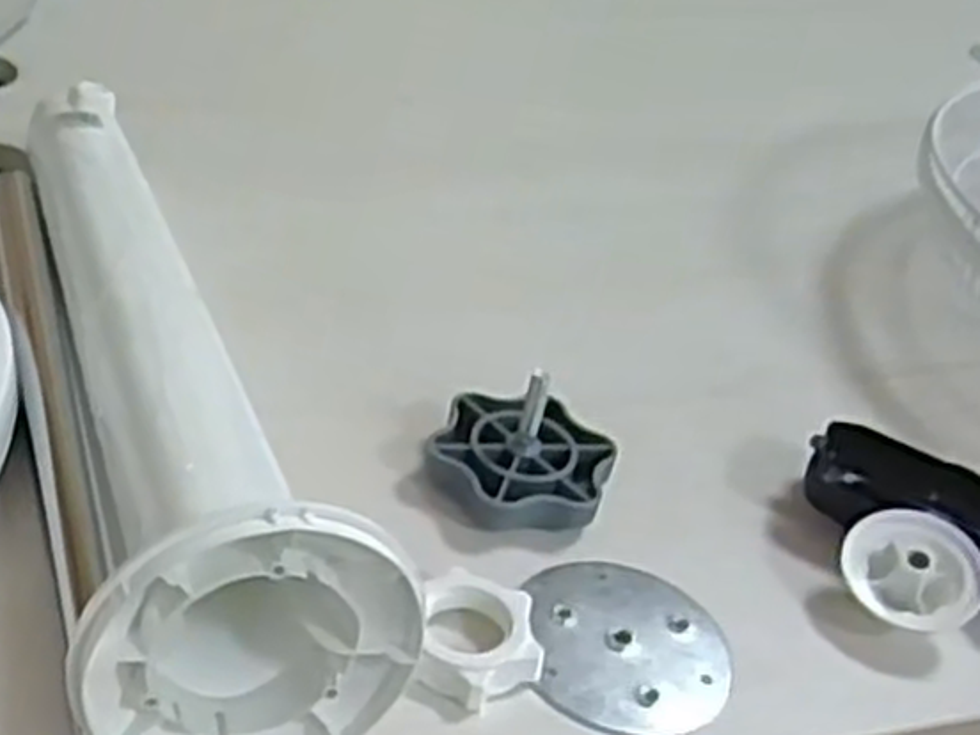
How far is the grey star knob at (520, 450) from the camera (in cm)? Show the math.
Opposite edges: (423, 450), (617, 450)
Actual span ≈ 7.9 cm
Span in the image = 617 − 423 = 194 px
Focal length ≈ 1300 px
Distance = focal length × actual span / span in the image = 1300 × 7.9 / 194 = 52.9 cm
